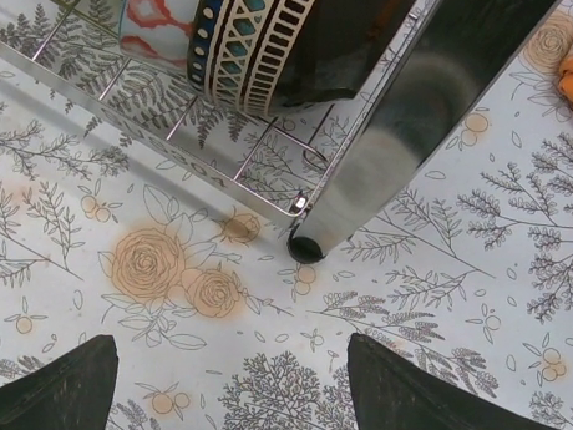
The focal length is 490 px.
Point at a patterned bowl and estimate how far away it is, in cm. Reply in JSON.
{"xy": [278, 46], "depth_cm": 16.0}
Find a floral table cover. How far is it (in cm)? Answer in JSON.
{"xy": [49, 234], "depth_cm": 27.7}
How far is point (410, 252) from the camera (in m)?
0.273
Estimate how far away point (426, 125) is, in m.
0.119
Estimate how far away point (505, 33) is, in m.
0.096
